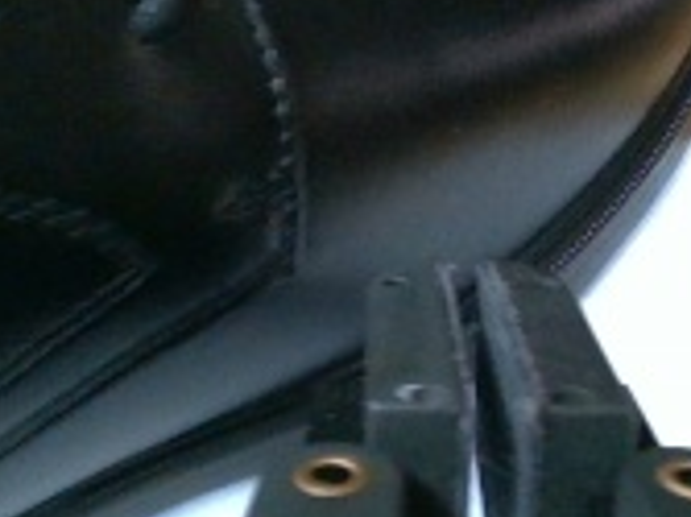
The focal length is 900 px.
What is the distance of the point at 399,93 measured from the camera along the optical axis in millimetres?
127

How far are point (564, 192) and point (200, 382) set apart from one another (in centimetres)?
8.2

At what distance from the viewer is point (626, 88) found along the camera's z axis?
0.162 meters

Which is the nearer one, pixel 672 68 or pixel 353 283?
pixel 353 283

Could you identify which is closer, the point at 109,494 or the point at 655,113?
the point at 109,494

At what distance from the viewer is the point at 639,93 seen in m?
0.165

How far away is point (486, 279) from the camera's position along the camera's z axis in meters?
0.100

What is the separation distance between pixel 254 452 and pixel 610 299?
0.072 m

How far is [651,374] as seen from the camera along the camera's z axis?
6.04 inches

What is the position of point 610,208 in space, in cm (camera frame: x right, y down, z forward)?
(4.9, -0.9, 16.3)

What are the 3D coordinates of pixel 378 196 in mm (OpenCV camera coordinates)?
(4, -8, 112)

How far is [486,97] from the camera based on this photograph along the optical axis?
12.4 centimetres

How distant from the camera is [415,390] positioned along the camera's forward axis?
7.8 centimetres

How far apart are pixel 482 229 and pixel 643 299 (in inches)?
1.68

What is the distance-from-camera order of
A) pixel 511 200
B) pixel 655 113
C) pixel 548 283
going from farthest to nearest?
pixel 655 113 → pixel 511 200 → pixel 548 283

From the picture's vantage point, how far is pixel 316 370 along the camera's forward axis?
0.127 m

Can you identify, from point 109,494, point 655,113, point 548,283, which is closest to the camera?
point 548,283

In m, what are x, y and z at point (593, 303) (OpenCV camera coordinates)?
(0.046, 0.008, 0.165)

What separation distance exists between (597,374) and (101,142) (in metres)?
0.060

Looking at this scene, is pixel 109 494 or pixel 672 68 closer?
pixel 109 494

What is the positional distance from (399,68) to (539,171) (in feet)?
0.109

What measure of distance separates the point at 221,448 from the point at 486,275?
0.048 meters

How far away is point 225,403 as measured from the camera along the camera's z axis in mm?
115
